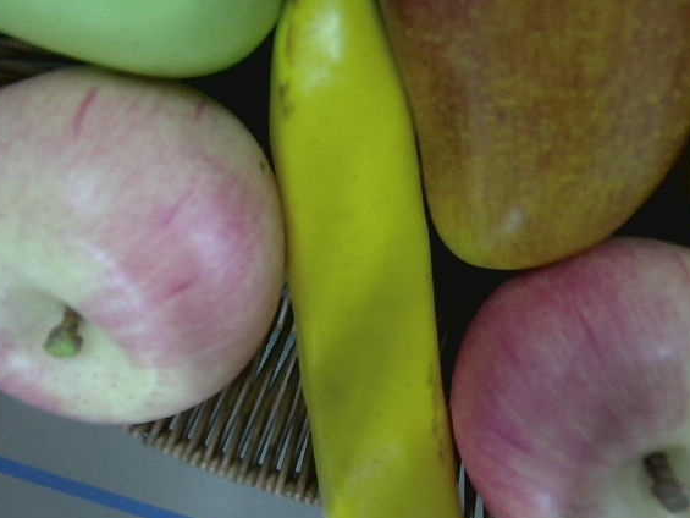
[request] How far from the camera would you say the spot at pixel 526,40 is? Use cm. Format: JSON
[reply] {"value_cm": 9.4}
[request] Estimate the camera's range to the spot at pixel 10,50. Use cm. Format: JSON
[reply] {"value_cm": 14.8}
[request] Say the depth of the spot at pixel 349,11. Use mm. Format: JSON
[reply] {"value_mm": 111}
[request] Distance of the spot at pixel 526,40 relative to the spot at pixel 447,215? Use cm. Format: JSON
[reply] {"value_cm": 4.1}
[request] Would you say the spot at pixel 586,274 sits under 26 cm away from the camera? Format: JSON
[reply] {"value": true}
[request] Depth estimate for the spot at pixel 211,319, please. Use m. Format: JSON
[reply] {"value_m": 0.115}
